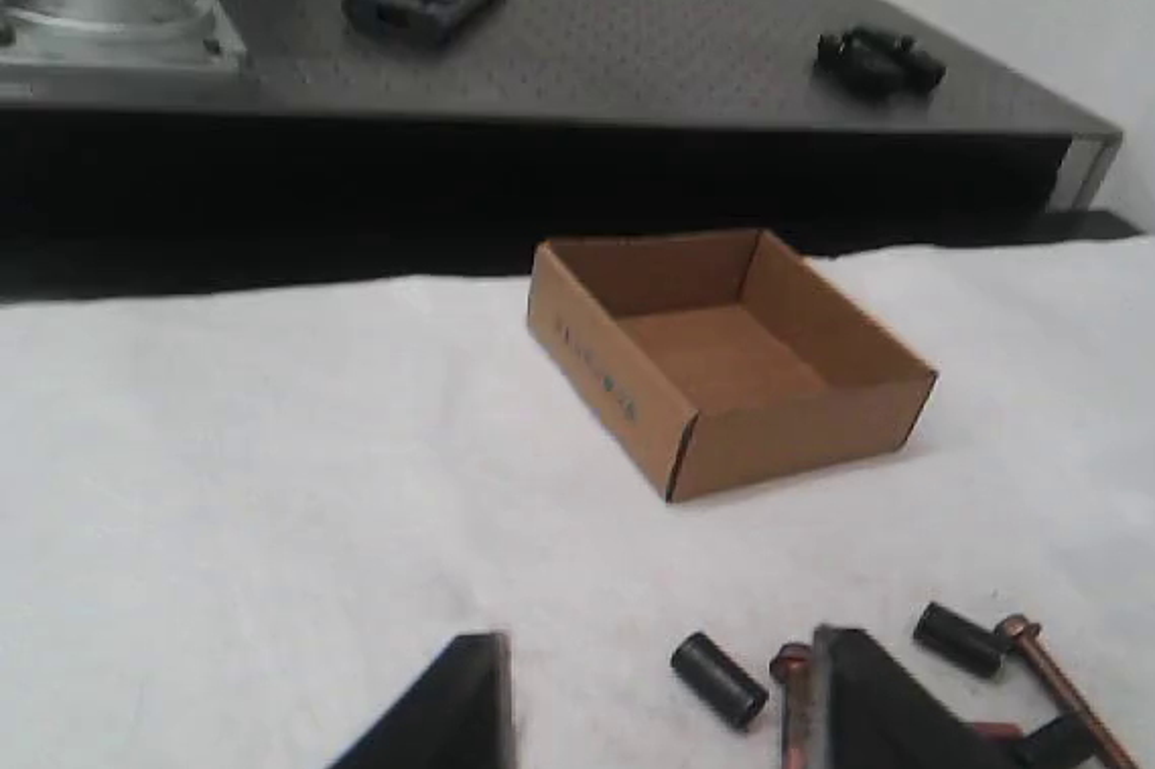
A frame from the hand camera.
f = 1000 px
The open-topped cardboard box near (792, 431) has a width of 177 mm.
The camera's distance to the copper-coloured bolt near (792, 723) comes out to 354 mm.
